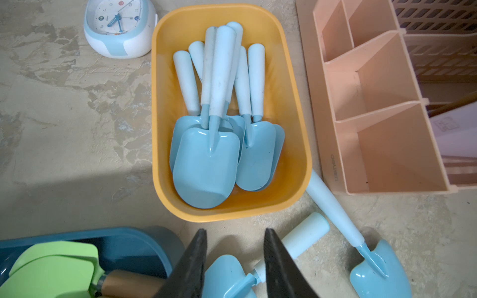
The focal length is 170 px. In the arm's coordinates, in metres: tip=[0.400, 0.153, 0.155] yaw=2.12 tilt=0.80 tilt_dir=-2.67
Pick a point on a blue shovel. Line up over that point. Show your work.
Blue shovel: pixel (204, 172)
Spot straight below the gripper: (228, 224)
Gap right in the image ≈ -0.032 m
Gap up in the image ≈ 0.056 m
Image right, in the arm's axes = (cos(yaw), sin(yaw)) = (cos(2.12), sin(2.12)) = (-0.522, 0.853)
Image up, in the arm's axes = (-sin(yaw), cos(yaw)) = (-0.853, -0.522)
Move = gap right × image right + gap up × image up = -0.032 × (-0.522, 0.853) + 0.056 × (-0.853, -0.522) = (-0.031, -0.057) m
Goal = tip + move = (0.400, 0.153) + (-0.031, -0.057) = (0.369, 0.096) m
Distance to move = √((-0.031)² + (-0.057)²) = 0.065 m
Lined up already (within 0.02 m)? 0.065 ≥ 0.02, so no
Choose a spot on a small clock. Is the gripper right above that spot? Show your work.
Small clock: pixel (120, 23)
Spot straight below the gripper: (228, 224)
Gap right in the image ≈ -0.170 m
Gap up in the image ≈ 0.261 m
Image right, in the arm's axes = (cos(yaw), sin(yaw)) = (cos(2.12), sin(2.12)) = (-0.522, 0.853)
Image up, in the arm's axes = (-sin(yaw), cos(yaw)) = (-0.853, -0.522)
Move = gap right × image right + gap up × image up = -0.170 × (-0.522, 0.853) + 0.261 × (-0.853, -0.522) = (-0.134, -0.281) m
Goal = tip + move = (0.400, 0.153) + (-0.134, -0.281) = (0.266, -0.128) m
Distance to move = √((-0.134)² + (-0.281)²) = 0.311 m
Lined up (within 0.02 m)? 0.311 ≥ 0.02, so no
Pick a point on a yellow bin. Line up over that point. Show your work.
Yellow bin: pixel (181, 28)
Spot straight below the gripper: (228, 224)
Gap right in the image ≈ -0.072 m
Gap up in the image ≈ 0.235 m
Image right, in the arm's axes = (cos(yaw), sin(yaw)) = (cos(2.12), sin(2.12)) = (-0.522, 0.853)
Image up, in the arm's axes = (-sin(yaw), cos(yaw)) = (-0.853, -0.522)
Move = gap right × image right + gap up × image up = -0.072 × (-0.522, 0.853) + 0.235 × (-0.853, -0.522) = (-0.163, -0.184) m
Goal = tip + move = (0.400, 0.153) + (-0.163, -0.184) = (0.237, -0.031) m
Distance to move = √((-0.163)² + (-0.184)²) = 0.246 m
Lined up already (within 0.02 m)? 0.246 ≥ 0.02, so no
